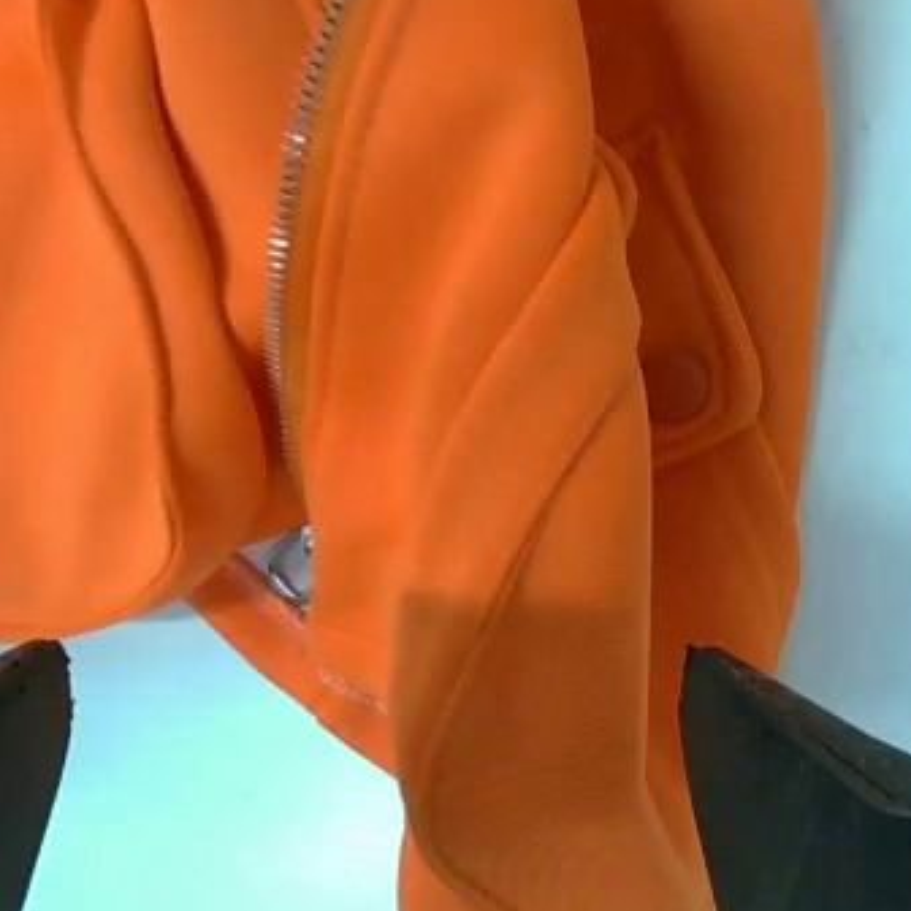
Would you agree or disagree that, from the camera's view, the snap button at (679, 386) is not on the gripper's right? disagree
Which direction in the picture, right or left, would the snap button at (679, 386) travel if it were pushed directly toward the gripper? left
